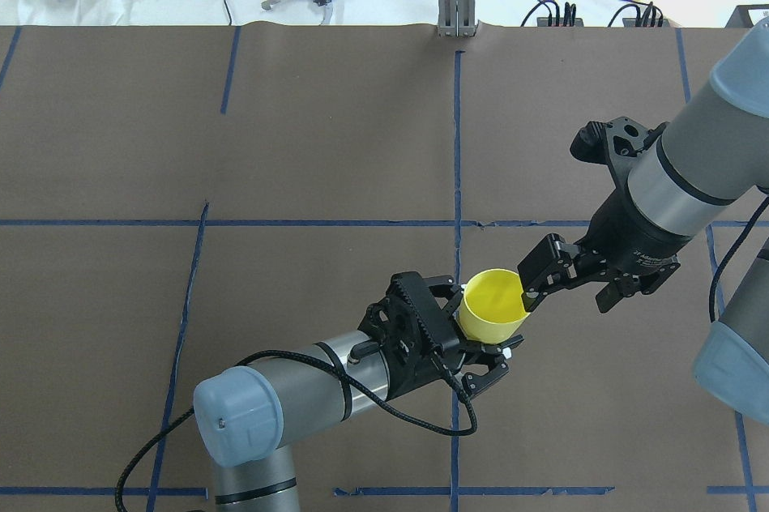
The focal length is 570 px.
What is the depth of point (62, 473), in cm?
75.8
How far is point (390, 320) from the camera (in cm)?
50.2
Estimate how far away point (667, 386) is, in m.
0.809
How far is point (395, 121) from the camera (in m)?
0.969
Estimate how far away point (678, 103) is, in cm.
98.2
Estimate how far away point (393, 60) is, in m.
1.019
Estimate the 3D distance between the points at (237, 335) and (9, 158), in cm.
51.7
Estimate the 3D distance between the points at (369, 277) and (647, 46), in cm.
65.7
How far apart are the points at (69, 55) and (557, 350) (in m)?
1.006
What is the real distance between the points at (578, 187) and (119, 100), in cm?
80.0
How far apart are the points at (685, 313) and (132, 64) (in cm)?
102.9
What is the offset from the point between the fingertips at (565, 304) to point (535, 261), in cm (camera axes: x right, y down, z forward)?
-4.1, -4.1, -8.3
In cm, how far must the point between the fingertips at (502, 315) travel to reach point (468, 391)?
12.1
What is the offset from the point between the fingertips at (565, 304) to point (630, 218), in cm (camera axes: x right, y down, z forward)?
2.8, -7.2, -14.8
